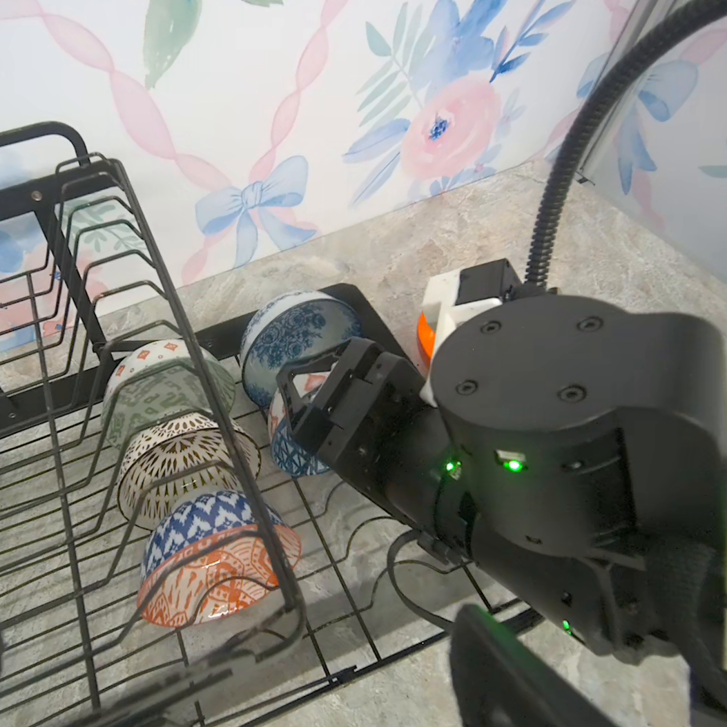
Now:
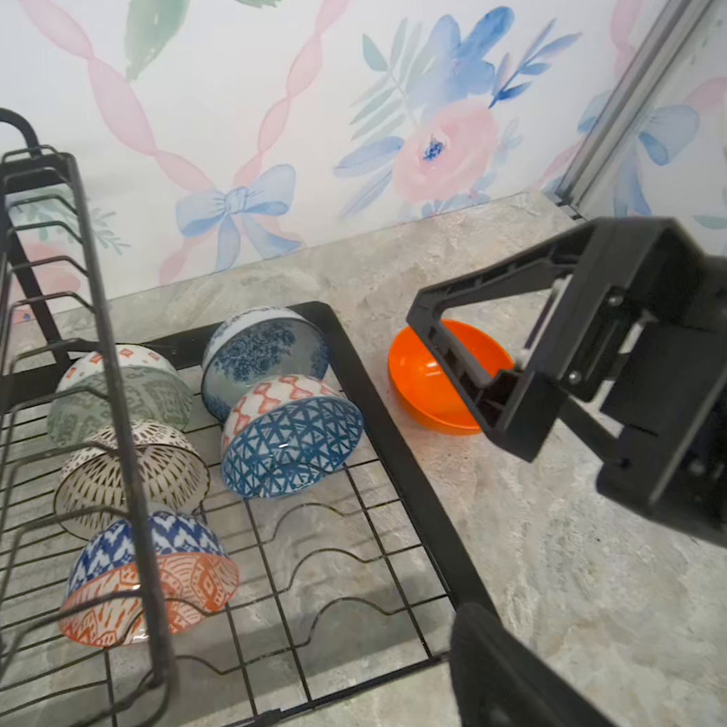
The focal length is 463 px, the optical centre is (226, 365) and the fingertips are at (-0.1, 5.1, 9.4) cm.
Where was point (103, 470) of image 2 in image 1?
[156, 462]
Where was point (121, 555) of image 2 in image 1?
[194, 532]
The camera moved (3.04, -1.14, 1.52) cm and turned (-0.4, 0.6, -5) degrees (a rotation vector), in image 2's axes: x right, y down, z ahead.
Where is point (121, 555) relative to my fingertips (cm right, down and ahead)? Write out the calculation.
Same point in image 1: (194, 532)
Lens distortion: small
Corrected for the turn = (194, 532) rotated by (0.4, -0.6, 5) degrees = (175, 525)
Parallax in x = 175 − 121 = 54 px
Pixels from centre = 175 − 226 = -51 px
Depth = (focal length × move right − pixels from centre × move ahead) / parallax = (463 × 3.04 − (-51) × 1.52) / 54 = (1407.52 − (-77.52)) / 54 = 1485.04 / 54 = 27.5 cm
Right of the camera ≈ -6.2 cm
Down from the camera ≈ 10.5 cm
From the fingertips = (right, down, depth) − fingertips = (-6.2, 10.5, 27.5) − (-0.1, 5.1, 9.4) = (-6.1, 5.4, 18.1) cm
Would closing now pinch that exact spot? no
